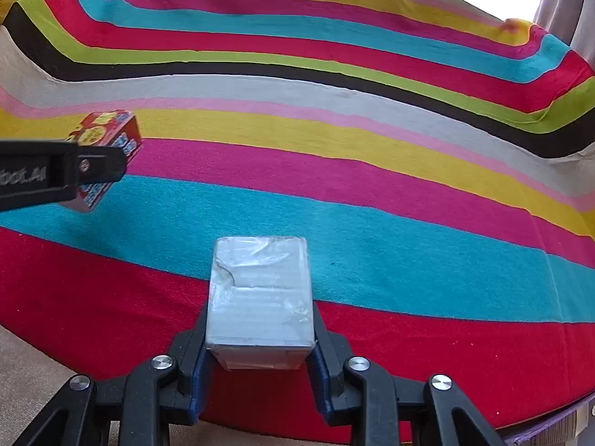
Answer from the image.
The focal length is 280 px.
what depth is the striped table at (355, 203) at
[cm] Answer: Depth: 16.6 centimetres.
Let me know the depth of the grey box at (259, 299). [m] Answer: The depth is 0.087 metres.
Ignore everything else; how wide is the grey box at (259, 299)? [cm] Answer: It's about 3.3 centimetres across.
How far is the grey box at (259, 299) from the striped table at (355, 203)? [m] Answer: I'd say 0.106 metres.
